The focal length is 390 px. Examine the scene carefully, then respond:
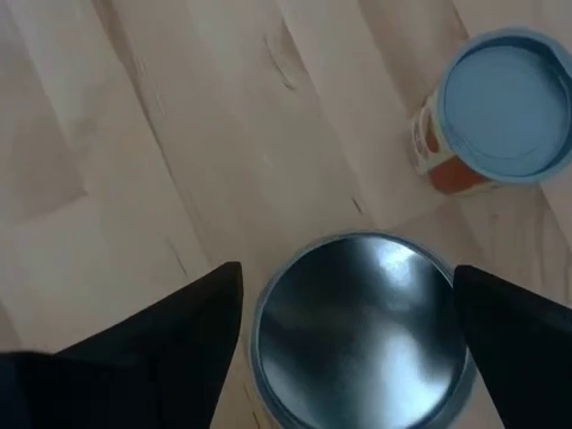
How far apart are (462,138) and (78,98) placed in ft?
0.67

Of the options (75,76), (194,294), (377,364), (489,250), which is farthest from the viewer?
(75,76)

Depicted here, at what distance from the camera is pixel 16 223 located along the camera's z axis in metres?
0.22

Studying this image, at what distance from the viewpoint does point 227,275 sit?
96 mm

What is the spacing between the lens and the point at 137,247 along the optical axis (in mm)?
216

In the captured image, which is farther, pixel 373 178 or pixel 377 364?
pixel 373 178

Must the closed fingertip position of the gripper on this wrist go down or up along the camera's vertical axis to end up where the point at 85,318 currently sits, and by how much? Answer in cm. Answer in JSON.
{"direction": "down", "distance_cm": 3.6}

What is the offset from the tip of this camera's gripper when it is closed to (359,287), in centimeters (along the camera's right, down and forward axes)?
(0.2, 0.3, 1.0)

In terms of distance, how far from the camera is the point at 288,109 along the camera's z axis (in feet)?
0.70

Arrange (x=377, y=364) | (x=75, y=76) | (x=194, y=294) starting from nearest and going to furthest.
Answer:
(x=194, y=294) → (x=377, y=364) → (x=75, y=76)

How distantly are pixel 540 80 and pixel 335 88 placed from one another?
100 mm

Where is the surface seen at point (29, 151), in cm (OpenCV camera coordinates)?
(-14.0, -3.4, 22.4)

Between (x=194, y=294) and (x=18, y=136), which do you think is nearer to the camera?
(x=194, y=294)

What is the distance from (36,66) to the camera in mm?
227

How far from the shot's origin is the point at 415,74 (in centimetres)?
21.0

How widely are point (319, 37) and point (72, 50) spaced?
13.8 centimetres

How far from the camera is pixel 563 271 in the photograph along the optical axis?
0.20 metres

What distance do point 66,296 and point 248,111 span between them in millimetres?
140

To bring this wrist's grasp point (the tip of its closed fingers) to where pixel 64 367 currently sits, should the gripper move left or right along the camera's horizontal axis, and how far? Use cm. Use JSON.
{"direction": "left", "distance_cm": 4.4}

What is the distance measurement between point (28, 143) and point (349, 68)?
0.18 meters

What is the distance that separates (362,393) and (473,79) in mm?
134

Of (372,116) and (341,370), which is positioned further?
(372,116)

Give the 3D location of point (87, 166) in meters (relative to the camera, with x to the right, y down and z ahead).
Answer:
(-0.108, -0.026, 0.221)

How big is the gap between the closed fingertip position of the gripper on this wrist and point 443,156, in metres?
0.09

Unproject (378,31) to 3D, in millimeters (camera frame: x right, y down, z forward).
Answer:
(52, -103, 213)

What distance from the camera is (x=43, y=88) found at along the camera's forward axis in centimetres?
22.6

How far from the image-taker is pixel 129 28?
0.734ft
